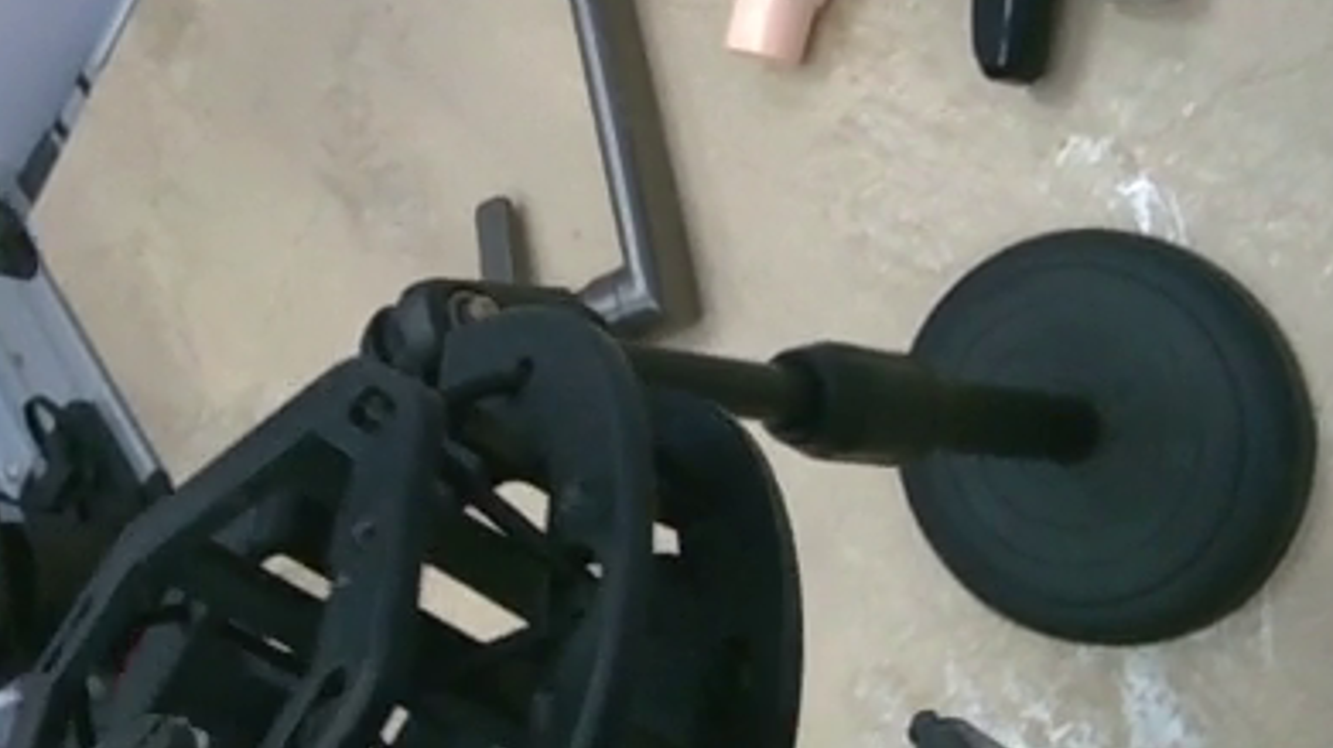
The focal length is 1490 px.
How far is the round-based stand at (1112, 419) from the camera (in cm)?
38.2
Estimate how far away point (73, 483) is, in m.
0.642
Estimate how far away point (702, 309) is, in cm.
48.5
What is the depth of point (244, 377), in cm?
64.6
